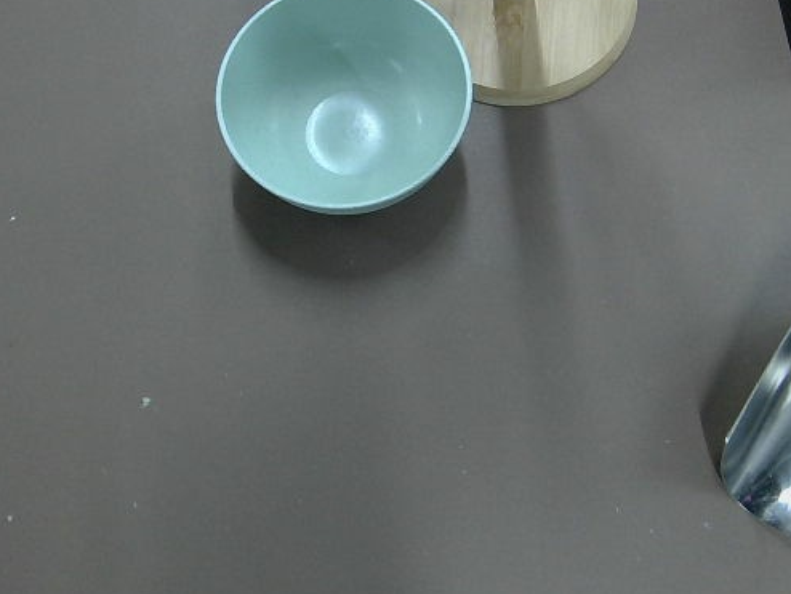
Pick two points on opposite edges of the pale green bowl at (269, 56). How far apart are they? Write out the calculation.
Physical span ≈ 13.3 cm
Edges: (216, 96), (471, 96)
Span in the image = 471 − 216 = 255 px
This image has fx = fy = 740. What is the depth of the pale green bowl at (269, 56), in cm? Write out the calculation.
Distance from the camera = focal length × physical span ÷ span in the image = 740 × 13.3 ÷ 255 = 38.6 cm
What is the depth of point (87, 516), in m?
0.385
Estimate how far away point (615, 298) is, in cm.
40.2
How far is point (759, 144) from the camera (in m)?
0.424
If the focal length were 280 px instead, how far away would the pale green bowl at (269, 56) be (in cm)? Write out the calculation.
Distance from the camera = focal length × physical span ÷ span in the image = 280 × 13.3 ÷ 255 = 14.6 cm
